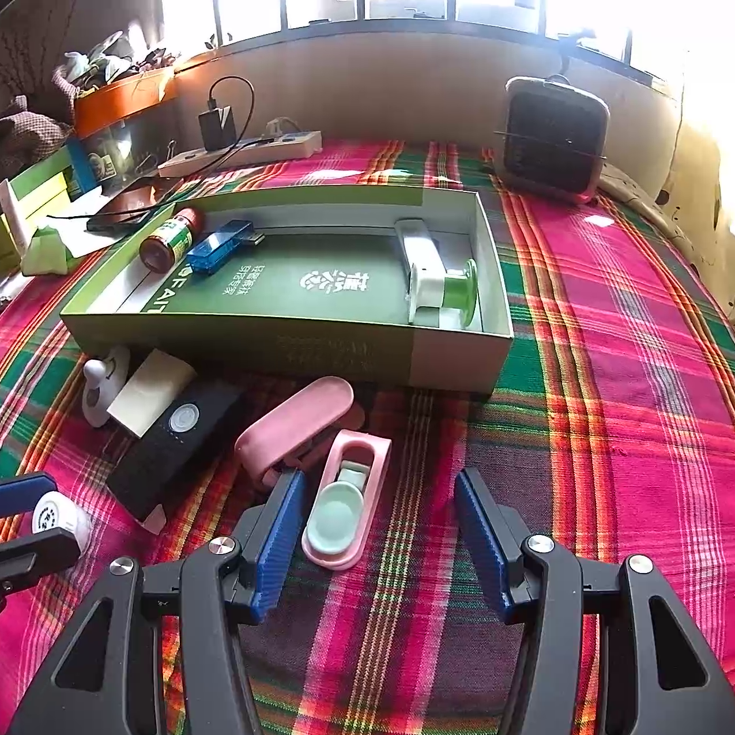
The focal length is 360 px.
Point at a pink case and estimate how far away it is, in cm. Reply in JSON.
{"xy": [297, 433], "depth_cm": 11.4}
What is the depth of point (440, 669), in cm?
8.4
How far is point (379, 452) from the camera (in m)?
0.114
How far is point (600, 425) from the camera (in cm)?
13.8
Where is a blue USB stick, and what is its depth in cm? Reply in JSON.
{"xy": [207, 256], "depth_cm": 20.1}
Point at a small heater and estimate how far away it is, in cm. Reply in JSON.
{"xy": [553, 136], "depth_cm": 25.2}
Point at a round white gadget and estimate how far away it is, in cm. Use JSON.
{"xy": [336, 513], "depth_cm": 9.8}
